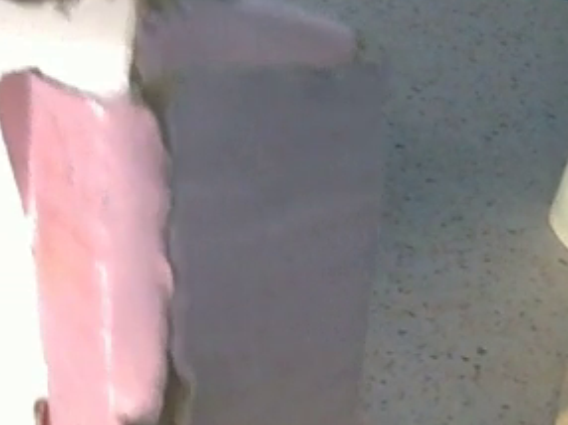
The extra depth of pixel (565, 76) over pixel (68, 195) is 42.6 centimeters.
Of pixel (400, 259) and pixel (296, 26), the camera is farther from pixel (400, 259).
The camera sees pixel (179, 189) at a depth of 5.8 centimeters.
